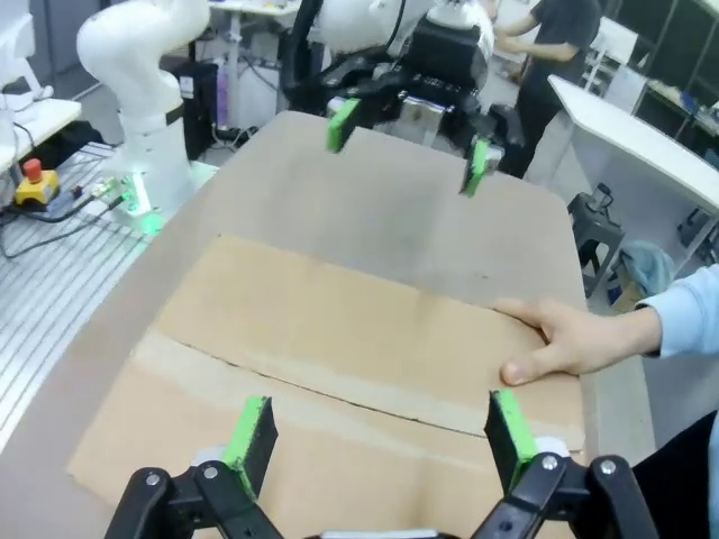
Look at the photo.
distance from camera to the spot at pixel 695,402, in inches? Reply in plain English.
Along the camera's viewing axis, the spot at pixel 695,402 is 61.5 in out.
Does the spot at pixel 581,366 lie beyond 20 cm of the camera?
Yes
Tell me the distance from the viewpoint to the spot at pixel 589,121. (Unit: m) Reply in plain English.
The z-distance from the camera to the spot at pixel 589,121 is 1.203 m.
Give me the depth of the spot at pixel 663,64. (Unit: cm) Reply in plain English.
The camera is separated from the spot at pixel 663,64 by 392.6 cm.
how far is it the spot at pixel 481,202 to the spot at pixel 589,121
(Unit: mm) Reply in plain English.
The segment joining the spot at pixel 481,202 and the spot at pixel 589,121 has a length of 906 mm.
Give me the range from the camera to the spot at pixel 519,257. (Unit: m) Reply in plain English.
From the viewpoint of this photo, the spot at pixel 519,257 is 0.572 m away.
